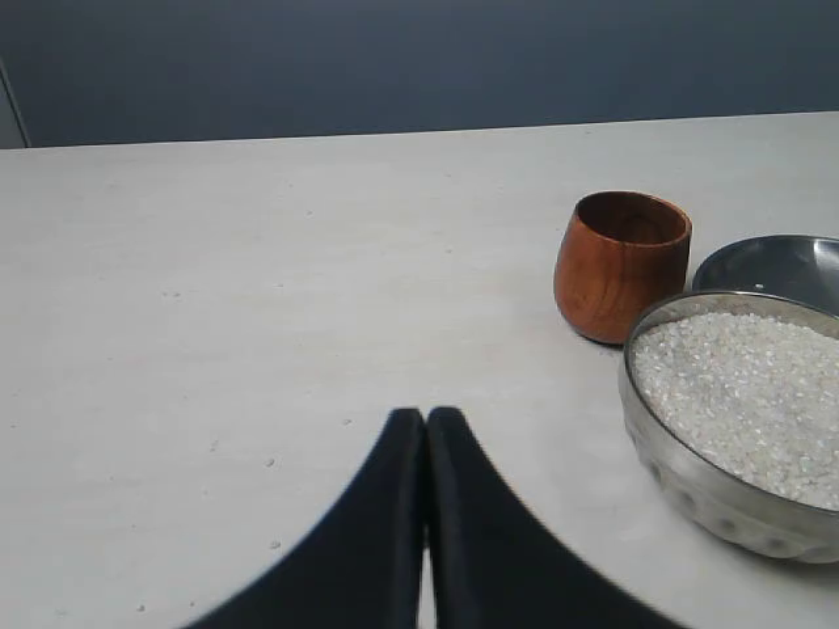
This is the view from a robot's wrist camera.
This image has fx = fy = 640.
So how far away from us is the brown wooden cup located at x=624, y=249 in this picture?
Depth: 35.2 cm.

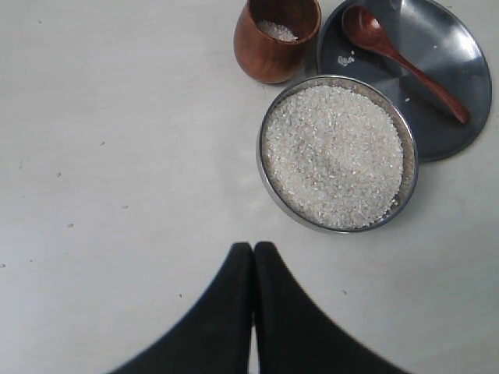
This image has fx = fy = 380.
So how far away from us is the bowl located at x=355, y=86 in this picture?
Depth: 34.3 cm.

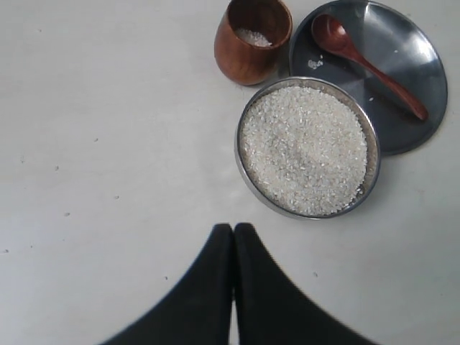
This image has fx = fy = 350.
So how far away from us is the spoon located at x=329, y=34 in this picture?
Depth: 43.0 cm.

